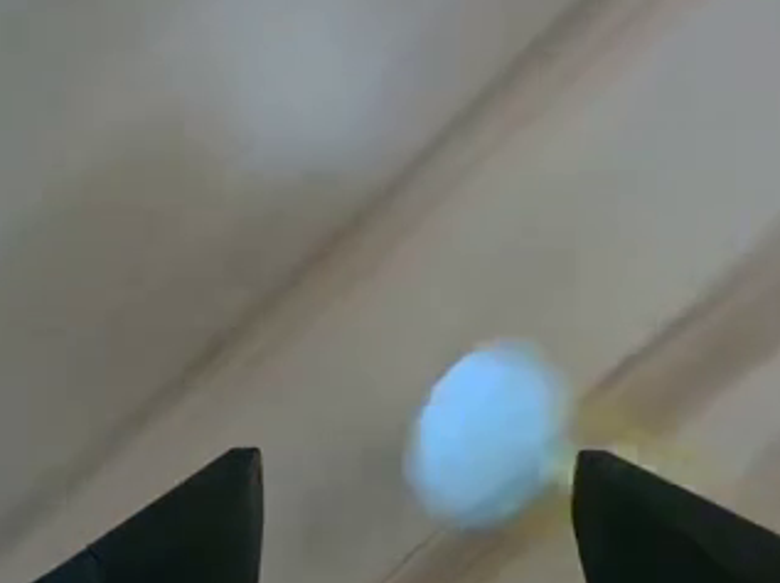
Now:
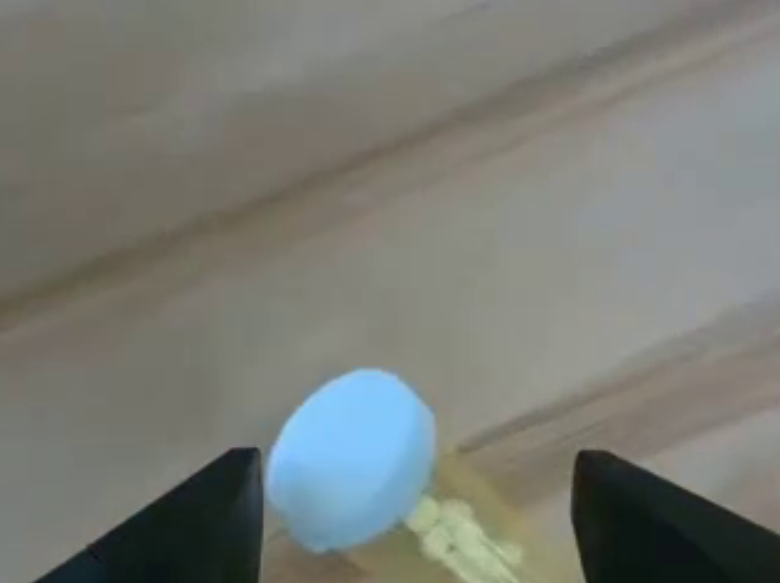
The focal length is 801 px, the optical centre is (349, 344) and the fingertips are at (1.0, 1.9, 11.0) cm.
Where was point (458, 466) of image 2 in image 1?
[600, 407]
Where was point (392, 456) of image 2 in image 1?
[516, 426]
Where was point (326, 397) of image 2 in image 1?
[448, 385]
